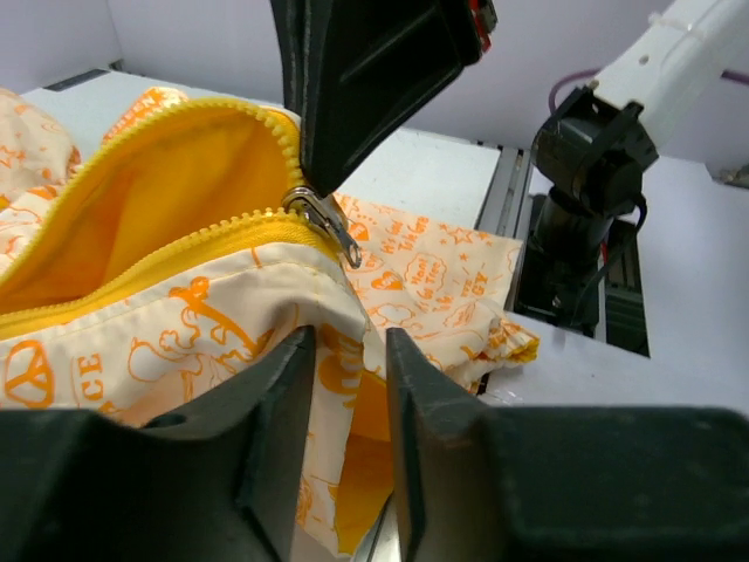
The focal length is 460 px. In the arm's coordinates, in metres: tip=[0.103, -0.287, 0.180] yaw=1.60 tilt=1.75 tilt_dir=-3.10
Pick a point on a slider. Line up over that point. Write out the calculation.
Slider: pixel (317, 214)
Where the gripper would land: (349, 336)
Error right in the image ≈ -0.012 m
Error up in the image ≈ 0.023 m
Image right, in the arm's axes = (cos(yaw), sin(yaw)) = (cos(1.60), sin(1.60)) = (-0.029, 1.000)
Image up, in the arm's axes = (-sin(yaw), cos(yaw)) = (-1.000, -0.029)
Move = error right * image right + error up * image up = -0.012 * (-0.029, 1.000) + 0.023 * (-1.000, -0.029) = (-0.023, -0.013) m
Target = tip + move = (0.103, -0.287) + (-0.023, -0.013) = (0.080, -0.300) m
Length of the move = sqrt((-0.023)^2 + (-0.013)^2) = 0.026 m
Lined up to begin with (within 0.02 m)? 0.026 >= 0.02, so no
